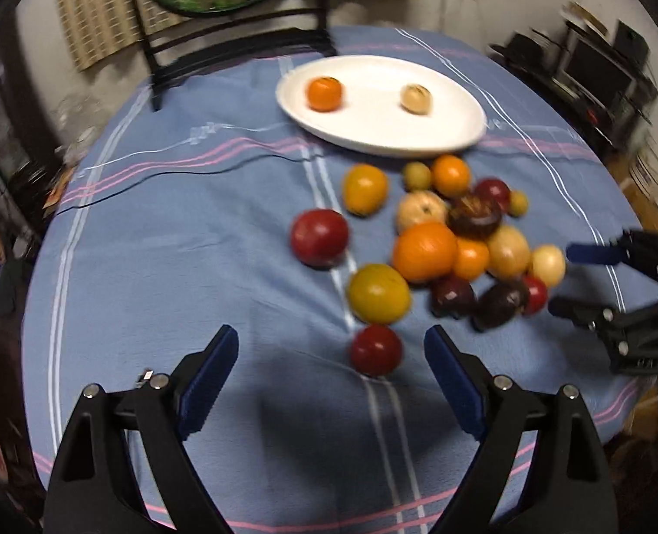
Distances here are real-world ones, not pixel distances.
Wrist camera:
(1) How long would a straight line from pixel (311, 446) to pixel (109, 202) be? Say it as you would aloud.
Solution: Thirty-two centimetres
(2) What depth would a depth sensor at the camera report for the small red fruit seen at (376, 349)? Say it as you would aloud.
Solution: Fourteen centimetres
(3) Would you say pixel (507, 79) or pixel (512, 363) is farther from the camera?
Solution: Pixel (507, 79)
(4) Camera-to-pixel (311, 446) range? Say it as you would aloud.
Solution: Fourteen centimetres
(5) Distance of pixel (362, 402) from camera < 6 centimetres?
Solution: No
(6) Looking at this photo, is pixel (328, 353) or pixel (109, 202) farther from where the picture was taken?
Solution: Pixel (109, 202)
